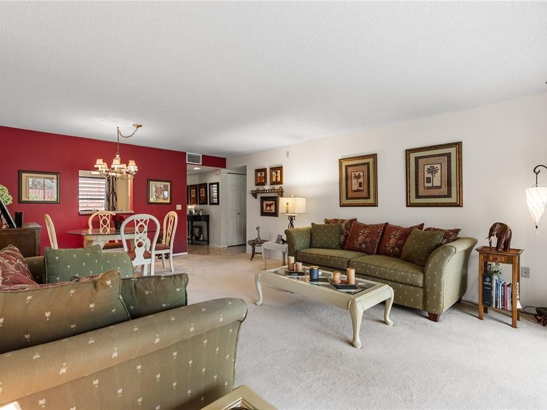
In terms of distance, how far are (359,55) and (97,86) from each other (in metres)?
2.54

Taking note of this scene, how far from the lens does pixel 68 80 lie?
2.78 meters

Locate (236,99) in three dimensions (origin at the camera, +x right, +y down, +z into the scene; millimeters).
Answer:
(-422, -1207, 3348)

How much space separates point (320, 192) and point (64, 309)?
4.66m

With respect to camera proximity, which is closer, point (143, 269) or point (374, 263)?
point (374, 263)

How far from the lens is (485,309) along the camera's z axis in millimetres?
3214

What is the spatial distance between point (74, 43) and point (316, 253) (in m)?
3.37

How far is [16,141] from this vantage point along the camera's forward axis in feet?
15.1

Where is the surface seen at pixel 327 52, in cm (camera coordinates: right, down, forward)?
(42, -119, 230)

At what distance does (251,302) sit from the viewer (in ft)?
11.1

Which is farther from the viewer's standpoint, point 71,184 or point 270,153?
point 270,153

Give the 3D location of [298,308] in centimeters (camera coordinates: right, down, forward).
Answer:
(27, 114, 326)

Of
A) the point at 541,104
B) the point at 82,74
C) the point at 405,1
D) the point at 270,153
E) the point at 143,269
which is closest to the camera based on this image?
the point at 405,1

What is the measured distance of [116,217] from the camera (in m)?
4.53

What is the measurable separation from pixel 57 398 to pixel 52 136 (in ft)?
17.6

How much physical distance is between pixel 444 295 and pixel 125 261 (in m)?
2.99

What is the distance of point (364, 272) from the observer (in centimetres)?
345

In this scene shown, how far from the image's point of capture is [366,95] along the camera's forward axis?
3.23 metres

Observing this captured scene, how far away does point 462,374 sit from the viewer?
2.02m

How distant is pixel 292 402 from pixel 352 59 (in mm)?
2518

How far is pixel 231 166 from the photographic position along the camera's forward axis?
7311 millimetres

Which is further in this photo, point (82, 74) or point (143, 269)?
point (143, 269)

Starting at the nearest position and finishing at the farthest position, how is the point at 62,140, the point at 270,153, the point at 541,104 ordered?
the point at 541,104 < the point at 62,140 < the point at 270,153
